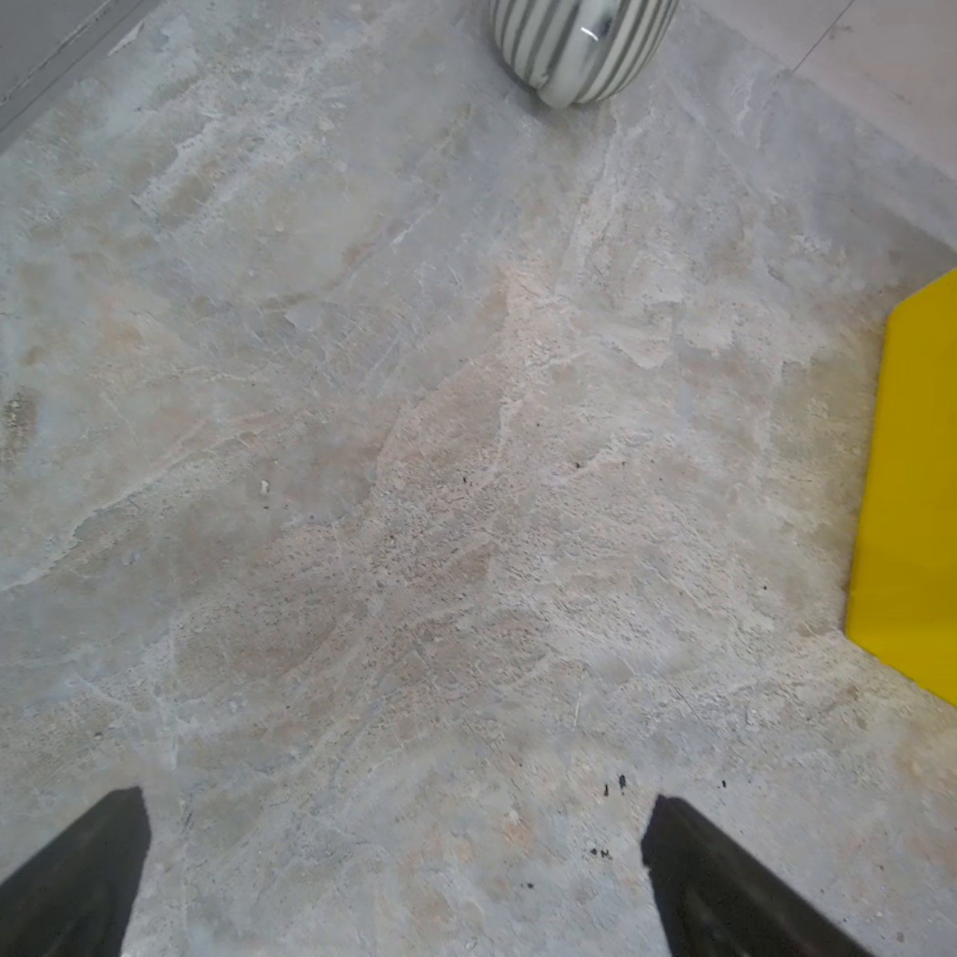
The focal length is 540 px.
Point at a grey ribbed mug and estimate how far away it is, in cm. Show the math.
Location: (575, 48)
Edges: (502, 53), (651, 53)
Size in pixels = 651 - 502 = 149 px
True size: about 8.0 cm
Depth = focal length * true size / size in pixels = 540 * 8.0 / 149 = 29.0 cm
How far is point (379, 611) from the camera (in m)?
0.212
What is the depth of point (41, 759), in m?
0.174
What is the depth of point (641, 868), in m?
0.209
